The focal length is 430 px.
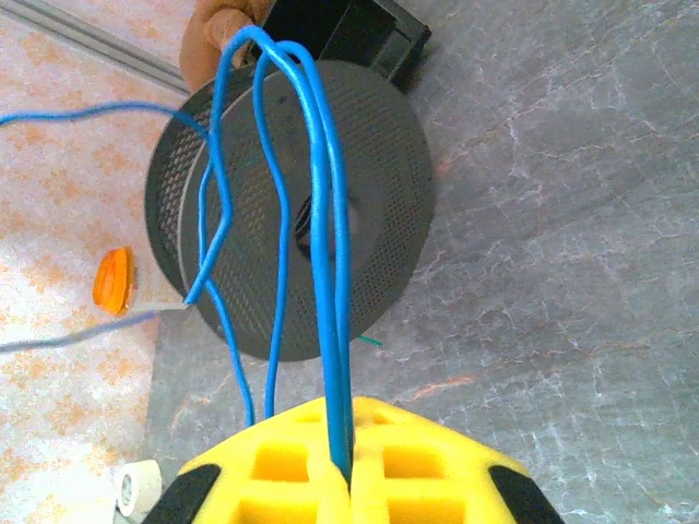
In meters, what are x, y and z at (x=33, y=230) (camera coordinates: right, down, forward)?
(-0.496, -0.043, 0.653)

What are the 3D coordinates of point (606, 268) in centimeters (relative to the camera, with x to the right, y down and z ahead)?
(15.2, 0.6, 25.5)

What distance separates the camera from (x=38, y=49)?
67.9cm

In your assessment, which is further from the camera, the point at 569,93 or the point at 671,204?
the point at 569,93

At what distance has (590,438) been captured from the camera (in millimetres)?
246

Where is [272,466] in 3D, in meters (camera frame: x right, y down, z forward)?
(-0.014, 0.035, 0.072)

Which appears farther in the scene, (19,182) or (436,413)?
(19,182)

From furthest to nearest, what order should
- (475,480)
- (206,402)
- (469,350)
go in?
(206,402) > (469,350) > (475,480)

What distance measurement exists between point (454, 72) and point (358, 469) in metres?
0.36

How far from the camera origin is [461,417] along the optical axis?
0.30 m

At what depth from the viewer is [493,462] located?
0.07m

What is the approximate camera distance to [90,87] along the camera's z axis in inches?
28.63

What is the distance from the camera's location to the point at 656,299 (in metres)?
0.23

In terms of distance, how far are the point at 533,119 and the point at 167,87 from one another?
751mm

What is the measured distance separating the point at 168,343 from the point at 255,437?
25.85 inches

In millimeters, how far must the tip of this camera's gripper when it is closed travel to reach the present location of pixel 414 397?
257

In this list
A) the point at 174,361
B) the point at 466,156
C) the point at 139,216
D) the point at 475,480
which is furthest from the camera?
the point at 139,216

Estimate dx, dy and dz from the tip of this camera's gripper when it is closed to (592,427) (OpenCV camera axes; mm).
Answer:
(139, 64, 154)

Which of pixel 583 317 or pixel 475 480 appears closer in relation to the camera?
pixel 475 480

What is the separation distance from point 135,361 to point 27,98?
0.46 meters

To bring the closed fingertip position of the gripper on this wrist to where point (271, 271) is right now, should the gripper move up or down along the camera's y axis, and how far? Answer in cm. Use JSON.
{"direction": "up", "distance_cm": 2.7}

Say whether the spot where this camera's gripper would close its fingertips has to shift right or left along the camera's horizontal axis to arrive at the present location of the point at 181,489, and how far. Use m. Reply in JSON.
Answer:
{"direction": "left", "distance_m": 0.024}

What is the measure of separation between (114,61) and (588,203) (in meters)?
0.81

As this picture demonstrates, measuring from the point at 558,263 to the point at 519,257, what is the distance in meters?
0.03

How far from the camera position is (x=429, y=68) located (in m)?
0.38

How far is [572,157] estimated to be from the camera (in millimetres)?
280

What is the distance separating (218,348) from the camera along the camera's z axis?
554 mm
